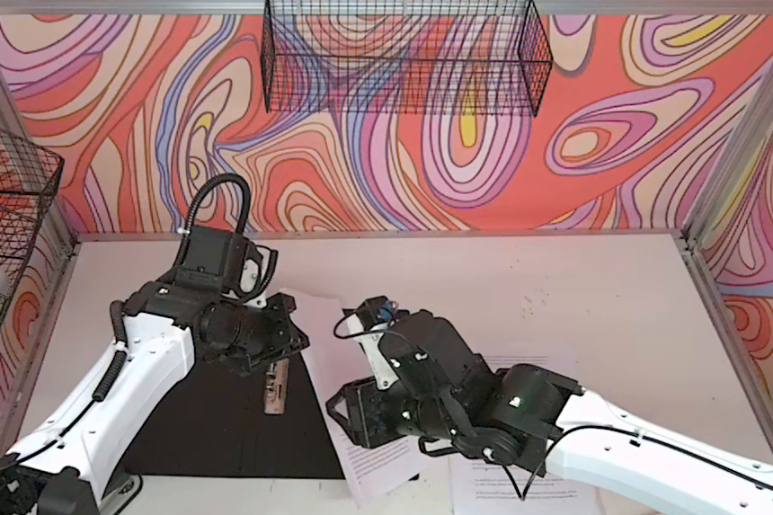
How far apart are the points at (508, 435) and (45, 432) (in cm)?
35.4
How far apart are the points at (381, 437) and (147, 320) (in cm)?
25.6
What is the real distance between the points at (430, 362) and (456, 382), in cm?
2.8
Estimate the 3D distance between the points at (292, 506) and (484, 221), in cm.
65.7
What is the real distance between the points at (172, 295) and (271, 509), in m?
0.419
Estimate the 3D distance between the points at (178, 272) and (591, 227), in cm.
89.4
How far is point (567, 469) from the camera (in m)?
0.523
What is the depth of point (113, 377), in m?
0.528
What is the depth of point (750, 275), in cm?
112.2
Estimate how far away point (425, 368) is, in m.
0.571
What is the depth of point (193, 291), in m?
0.628
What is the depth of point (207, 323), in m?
0.620
